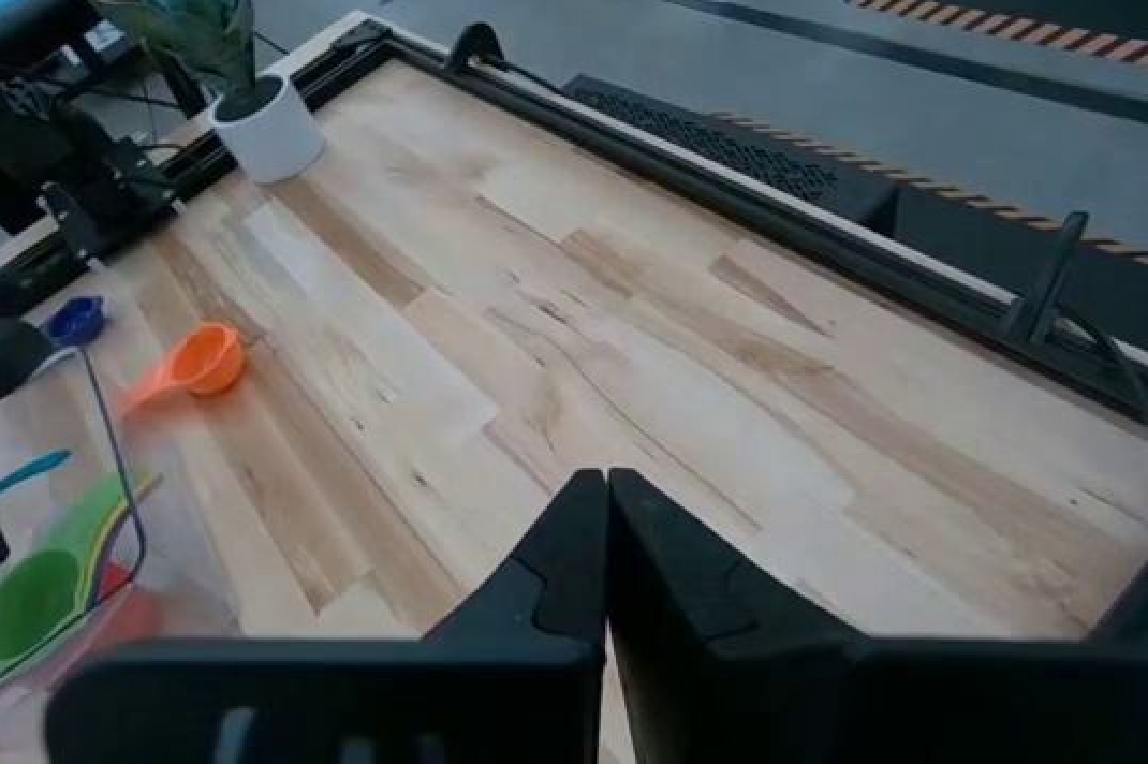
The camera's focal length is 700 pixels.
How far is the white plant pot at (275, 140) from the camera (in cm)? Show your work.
Real span ≈ 9.2 cm
Opposite edges: (232, 152), (305, 107)
Apparent span = √((305 − 232)² + (152 − 107)²) = 86 px
Distance from the camera = focal length × real span / apparent span = 700 × 9.2 / 86 = 74.9 cm
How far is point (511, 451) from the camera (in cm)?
47.1
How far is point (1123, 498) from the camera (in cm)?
35.0
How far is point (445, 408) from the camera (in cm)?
51.0
